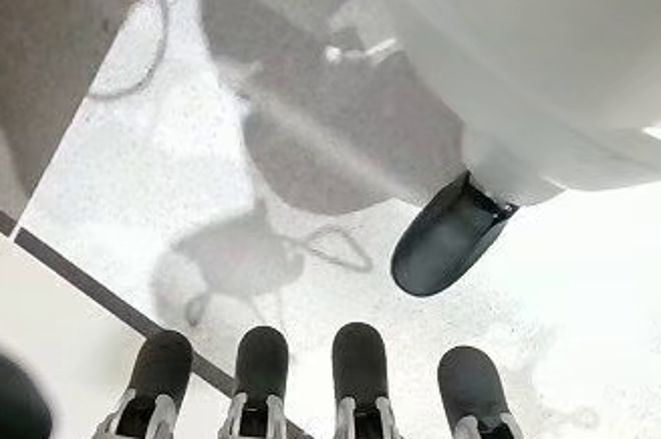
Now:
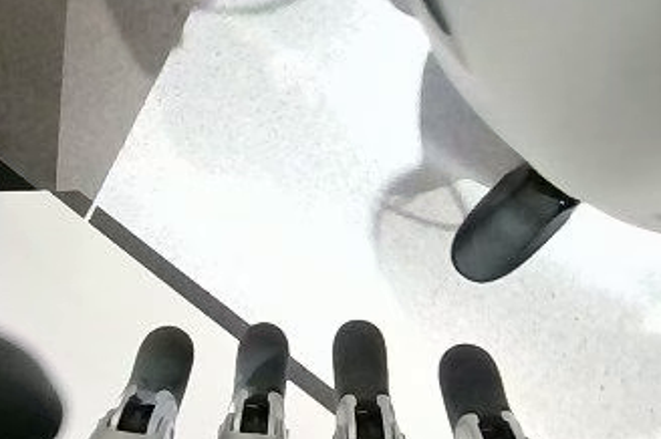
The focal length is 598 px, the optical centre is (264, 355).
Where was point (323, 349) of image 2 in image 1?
hidden
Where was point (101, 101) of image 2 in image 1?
[26, 117]
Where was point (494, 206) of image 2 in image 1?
[432, 219]
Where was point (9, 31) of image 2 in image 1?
out of view
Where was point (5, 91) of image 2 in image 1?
out of view
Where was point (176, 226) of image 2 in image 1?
[108, 246]
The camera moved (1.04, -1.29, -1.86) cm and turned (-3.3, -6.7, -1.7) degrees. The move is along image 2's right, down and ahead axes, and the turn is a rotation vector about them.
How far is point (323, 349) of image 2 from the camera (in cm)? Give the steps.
In image 1: hidden, so can't triangulate
Depth ≈ 57.7 cm
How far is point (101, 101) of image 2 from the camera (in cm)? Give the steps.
In image 1: (26, 117)
Lens distortion: small
Without the rotation = (26, 117) rotated by (3.3, 6.7, 1.7) degrees = (106, 80)
Shift in y = 80 - 101 = -21 px
Pixels from centre = 80 - 355 = -275 px
Depth = (focal length * move down - pixels from centre * move ahead) / shift = (598 * (-1.29) - (-275) * (-1.86)) / (-21) = (-771.42 - 511.5) / (-21) = -1282.92 / (-21) = 61.1 cm
